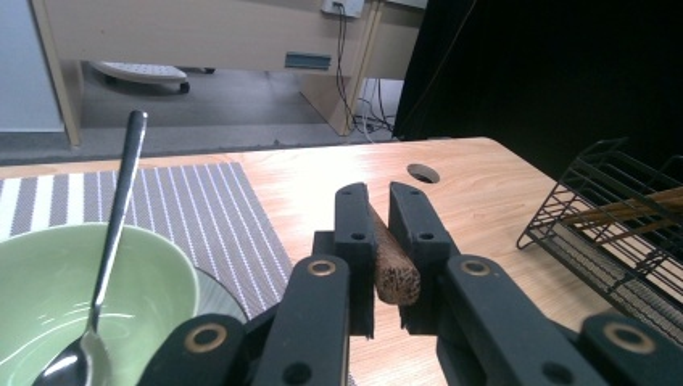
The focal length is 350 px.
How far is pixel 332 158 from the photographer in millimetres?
473

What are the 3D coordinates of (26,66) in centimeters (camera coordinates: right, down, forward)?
(-97.7, -39.1, 107.5)

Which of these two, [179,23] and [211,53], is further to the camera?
[211,53]

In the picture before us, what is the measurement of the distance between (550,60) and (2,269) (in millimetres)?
1520

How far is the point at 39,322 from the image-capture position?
19.2cm

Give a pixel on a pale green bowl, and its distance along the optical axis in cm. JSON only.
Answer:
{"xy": [50, 274], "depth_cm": 19.3}

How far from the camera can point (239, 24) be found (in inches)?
51.23

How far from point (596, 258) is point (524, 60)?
3.889ft

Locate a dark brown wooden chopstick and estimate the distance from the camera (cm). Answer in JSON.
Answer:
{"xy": [395, 267], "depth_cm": 7.7}

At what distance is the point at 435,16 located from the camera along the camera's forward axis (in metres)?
1.368

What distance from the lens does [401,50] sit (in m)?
1.700

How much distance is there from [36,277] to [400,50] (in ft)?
5.705

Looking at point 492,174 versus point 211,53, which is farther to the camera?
point 211,53

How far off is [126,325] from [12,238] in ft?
0.251

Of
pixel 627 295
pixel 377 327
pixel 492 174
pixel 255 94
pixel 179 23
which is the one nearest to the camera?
pixel 377 327

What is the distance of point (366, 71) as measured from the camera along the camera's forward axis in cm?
168.4

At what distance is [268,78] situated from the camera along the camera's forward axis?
2.265 metres

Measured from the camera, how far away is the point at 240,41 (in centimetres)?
134.1

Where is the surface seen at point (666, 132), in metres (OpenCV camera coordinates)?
(0.917, -0.170, 0.983)

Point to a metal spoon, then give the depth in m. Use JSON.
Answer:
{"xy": [113, 234], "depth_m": 0.198}
